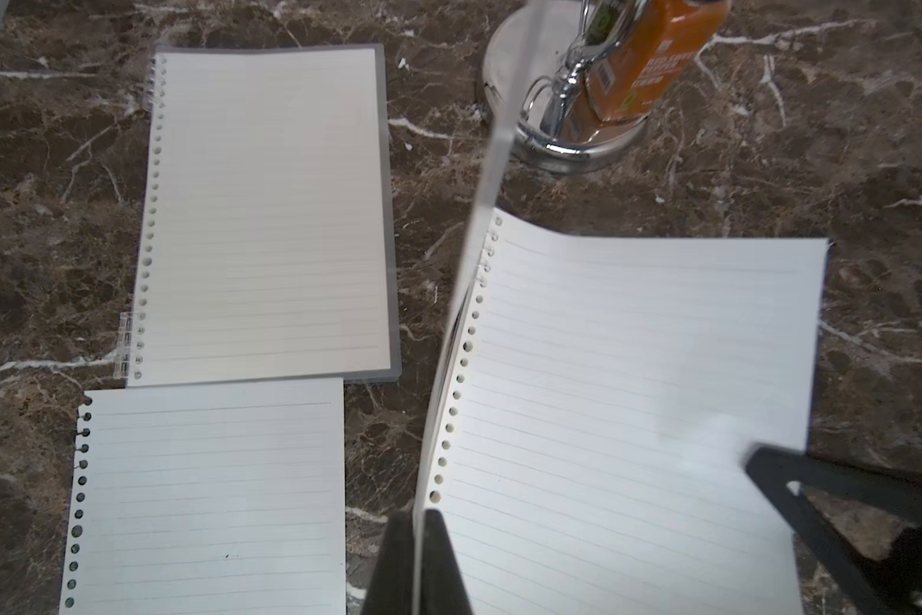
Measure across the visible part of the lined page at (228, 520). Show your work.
Actual size: about 17.5 cm
Edge pixels: (69, 520), (343, 520)
Size in pixels = 343 - 69 = 274 px
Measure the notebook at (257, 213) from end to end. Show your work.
Actual size: about 25.9 cm
Edge pixels: (252, 51), (263, 378)
Size in pixels = sqrt((263 - 252)^2 + (378 - 51)^2) = 327 px
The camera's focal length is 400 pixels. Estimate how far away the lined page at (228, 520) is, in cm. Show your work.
Depth = focal length * actual size / size in pixels = 400 * 17.5 / 274 = 25.5 cm
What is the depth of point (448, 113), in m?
0.33
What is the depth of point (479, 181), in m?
0.32
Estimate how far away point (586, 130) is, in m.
0.31
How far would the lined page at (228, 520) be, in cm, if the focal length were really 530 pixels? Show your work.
Depth = focal length * actual size / size in pixels = 530 * 17.5 / 274 = 33.9 cm
